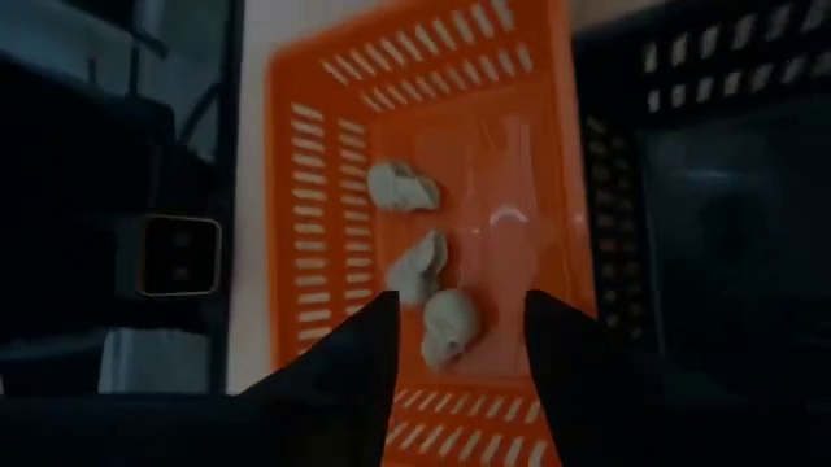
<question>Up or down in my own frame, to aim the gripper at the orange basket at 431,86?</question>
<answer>It's up in the gripper's frame.</answer>
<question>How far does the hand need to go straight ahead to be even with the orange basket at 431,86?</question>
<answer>About 9.2 centimeters, forward only.</answer>
